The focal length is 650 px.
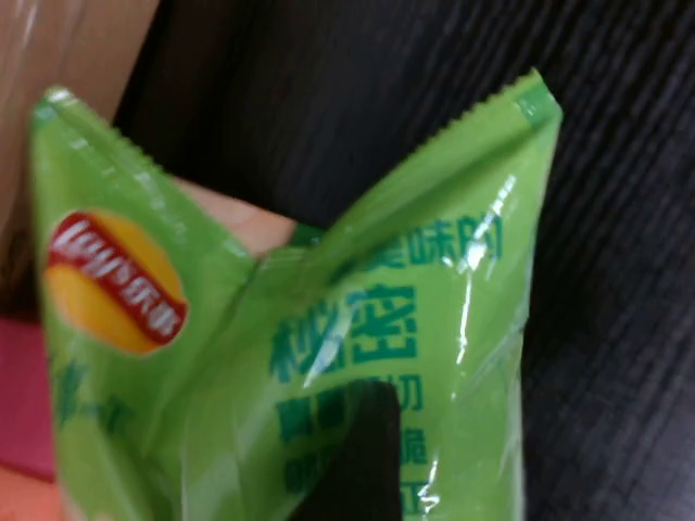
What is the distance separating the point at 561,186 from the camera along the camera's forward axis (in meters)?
0.178

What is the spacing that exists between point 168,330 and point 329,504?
70 mm

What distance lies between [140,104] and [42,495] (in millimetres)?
114

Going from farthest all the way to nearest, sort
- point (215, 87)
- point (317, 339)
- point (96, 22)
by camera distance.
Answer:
point (215, 87) → point (96, 22) → point (317, 339)

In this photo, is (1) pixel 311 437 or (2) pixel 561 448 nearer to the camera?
(1) pixel 311 437

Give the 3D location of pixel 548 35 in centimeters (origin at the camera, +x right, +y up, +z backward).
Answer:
(5.5, 6.3, -17.7)

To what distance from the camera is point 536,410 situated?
0.603 ft

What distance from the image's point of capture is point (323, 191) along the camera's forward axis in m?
0.192

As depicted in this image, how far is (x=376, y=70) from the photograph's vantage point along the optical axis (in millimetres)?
190

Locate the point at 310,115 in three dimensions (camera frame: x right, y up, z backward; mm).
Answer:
(-10, 45, -193)

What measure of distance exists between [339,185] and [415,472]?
0.326ft

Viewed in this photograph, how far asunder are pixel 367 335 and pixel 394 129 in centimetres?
9.1

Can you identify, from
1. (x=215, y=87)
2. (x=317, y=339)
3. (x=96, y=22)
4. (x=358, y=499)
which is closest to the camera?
(x=358, y=499)

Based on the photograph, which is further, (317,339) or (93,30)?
(93,30)

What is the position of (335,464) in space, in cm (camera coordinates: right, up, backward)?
(-0.1, -2.4, -8.1)

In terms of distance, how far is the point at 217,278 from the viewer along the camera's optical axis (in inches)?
5.33

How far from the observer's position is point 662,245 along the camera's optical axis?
6.88 inches

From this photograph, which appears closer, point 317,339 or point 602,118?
point 317,339

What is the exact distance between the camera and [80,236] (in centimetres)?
12.9

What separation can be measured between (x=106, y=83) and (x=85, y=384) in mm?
100

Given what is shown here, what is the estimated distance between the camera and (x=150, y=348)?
0.130 metres

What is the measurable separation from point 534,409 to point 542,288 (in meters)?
0.034

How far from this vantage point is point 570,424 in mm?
183
